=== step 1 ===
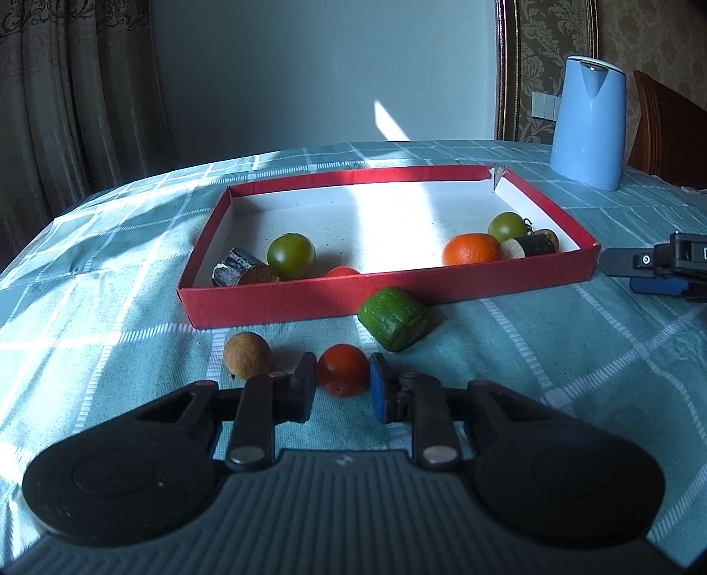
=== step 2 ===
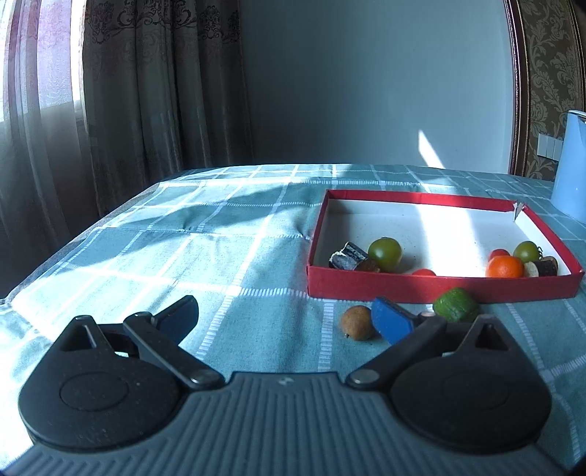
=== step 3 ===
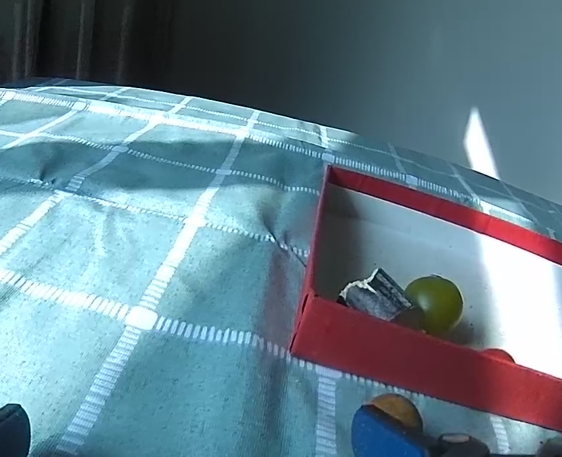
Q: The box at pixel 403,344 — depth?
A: roughly 19.7 cm
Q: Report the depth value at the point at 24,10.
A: roughly 72.1 cm
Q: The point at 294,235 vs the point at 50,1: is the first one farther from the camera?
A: no
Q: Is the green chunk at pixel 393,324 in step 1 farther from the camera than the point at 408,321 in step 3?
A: no
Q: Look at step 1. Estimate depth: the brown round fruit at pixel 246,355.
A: roughly 15.6 cm
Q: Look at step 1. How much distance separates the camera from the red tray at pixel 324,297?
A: roughly 19.1 cm
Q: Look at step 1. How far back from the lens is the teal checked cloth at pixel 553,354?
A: roughly 16.6 cm
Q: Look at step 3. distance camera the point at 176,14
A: roughly 121.0 cm
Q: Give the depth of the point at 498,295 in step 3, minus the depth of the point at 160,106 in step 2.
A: -42.8 cm
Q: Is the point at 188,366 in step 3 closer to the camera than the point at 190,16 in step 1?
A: yes
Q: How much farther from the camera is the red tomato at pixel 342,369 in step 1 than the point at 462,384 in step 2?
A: 9.4 cm
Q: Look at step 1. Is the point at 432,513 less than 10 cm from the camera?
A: yes
